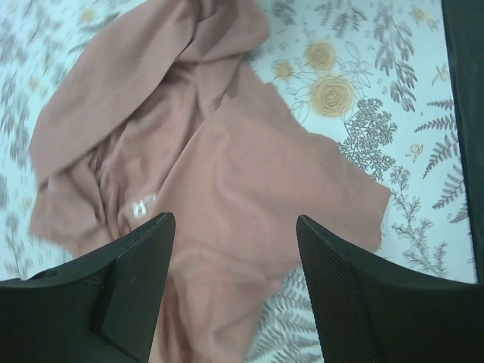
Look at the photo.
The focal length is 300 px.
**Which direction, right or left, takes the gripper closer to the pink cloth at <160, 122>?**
left

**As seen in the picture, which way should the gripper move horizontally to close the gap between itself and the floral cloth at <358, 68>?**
right

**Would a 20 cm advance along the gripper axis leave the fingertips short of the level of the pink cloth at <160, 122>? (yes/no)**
No.

